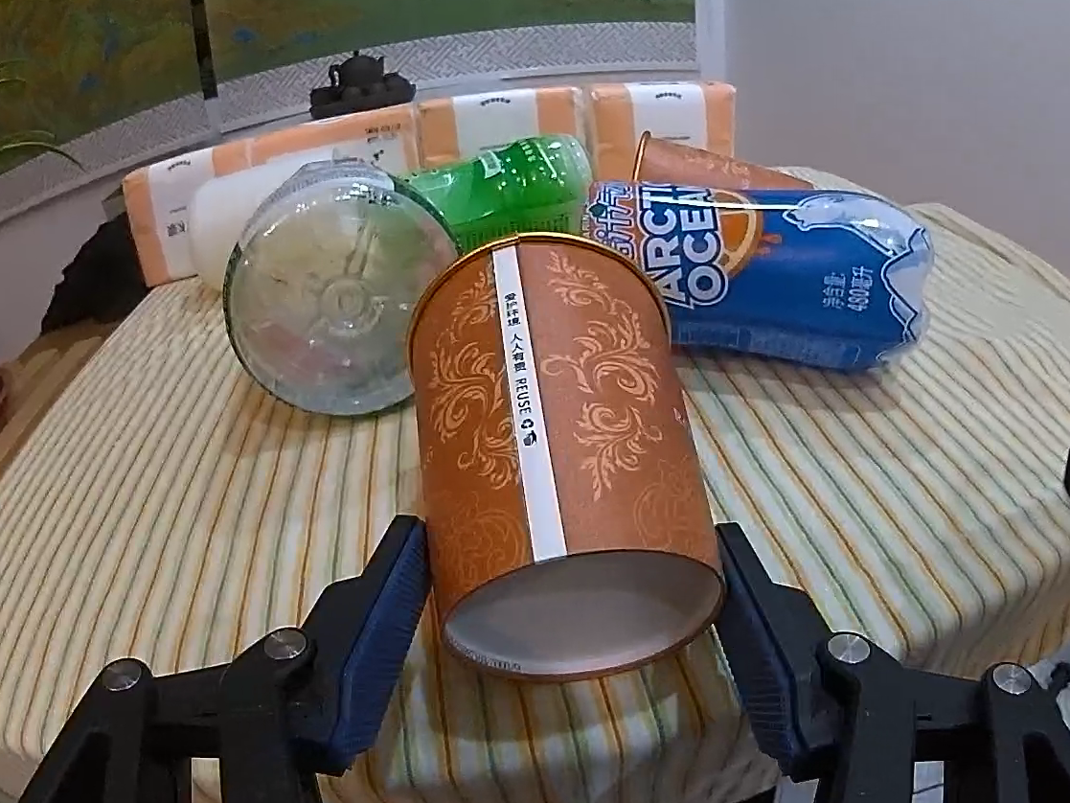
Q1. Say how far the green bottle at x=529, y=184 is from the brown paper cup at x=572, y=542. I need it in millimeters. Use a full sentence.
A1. The direct distance between the green bottle at x=529, y=184 and the brown paper cup at x=572, y=542 works out to 228 millimeters.

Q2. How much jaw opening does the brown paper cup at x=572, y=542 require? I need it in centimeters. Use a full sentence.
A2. For the brown paper cup at x=572, y=542, the width is 5.4 centimeters.

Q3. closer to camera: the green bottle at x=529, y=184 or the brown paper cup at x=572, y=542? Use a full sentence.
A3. From the camera's viewpoint, the closer of the green bottle at x=529, y=184 and the brown paper cup at x=572, y=542 is the brown paper cup.

